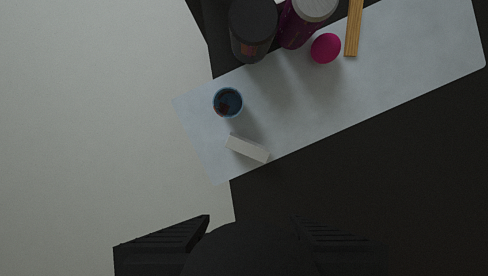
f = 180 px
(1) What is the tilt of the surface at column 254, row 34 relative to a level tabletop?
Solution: Roughly 0°
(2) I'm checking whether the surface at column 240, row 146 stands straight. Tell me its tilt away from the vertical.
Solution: Roughly 90°
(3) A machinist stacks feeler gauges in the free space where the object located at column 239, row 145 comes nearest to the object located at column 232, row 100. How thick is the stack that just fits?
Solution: Roughly 31 mm
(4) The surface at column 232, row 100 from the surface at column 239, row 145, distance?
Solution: Roughly 98 mm
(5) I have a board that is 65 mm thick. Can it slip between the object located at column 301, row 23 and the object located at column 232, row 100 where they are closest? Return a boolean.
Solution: True
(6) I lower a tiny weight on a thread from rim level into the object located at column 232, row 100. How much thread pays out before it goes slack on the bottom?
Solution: Roughly 64 mm
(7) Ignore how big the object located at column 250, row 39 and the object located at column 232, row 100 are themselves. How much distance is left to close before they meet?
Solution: Roughly 59 mm
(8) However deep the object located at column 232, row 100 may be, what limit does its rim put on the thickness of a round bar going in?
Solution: Roughly 49 mm
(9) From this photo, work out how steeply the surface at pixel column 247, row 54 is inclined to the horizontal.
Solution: Roughly 90°
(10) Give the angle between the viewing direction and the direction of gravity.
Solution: Roughly 8°
